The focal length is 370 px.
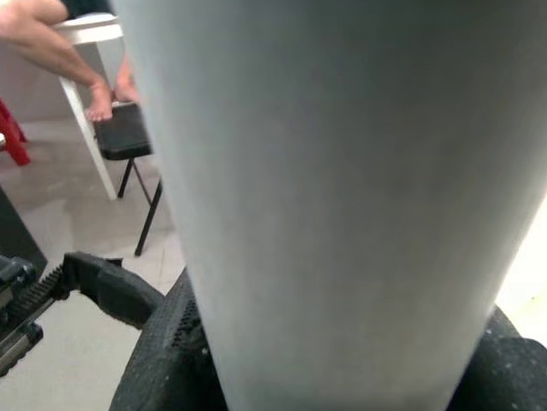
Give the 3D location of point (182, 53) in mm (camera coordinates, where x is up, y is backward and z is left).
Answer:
(19, -45, 11)

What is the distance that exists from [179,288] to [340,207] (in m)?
0.05

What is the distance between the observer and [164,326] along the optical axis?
66mm

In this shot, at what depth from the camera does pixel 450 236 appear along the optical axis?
48 mm

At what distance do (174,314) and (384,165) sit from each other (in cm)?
4.6

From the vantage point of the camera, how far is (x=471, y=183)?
45 millimetres

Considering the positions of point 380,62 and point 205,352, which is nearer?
point 380,62

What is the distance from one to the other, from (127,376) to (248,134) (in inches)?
1.88

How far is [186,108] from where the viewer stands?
0.05m

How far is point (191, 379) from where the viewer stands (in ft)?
0.20

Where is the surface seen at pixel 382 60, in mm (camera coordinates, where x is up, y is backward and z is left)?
(16, -41, -12)

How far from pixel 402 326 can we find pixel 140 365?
43 mm

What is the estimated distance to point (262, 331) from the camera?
0.191 feet

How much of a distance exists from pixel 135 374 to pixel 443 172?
57 millimetres

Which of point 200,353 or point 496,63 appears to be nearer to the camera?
point 496,63

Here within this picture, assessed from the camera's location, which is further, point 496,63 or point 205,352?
point 205,352

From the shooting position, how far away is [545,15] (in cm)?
4.1

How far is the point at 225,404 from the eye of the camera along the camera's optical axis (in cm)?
6.7

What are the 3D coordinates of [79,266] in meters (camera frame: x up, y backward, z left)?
(-0.030, -0.184, 0.096)

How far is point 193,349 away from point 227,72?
0.05m

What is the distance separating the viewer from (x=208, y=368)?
64mm
